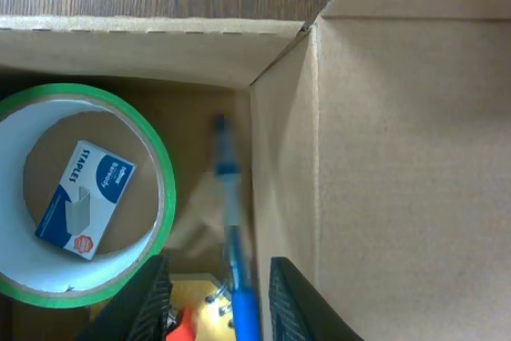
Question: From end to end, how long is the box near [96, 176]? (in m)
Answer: Lengthwise, the box near [96, 176] comes in at around 0.051 m.

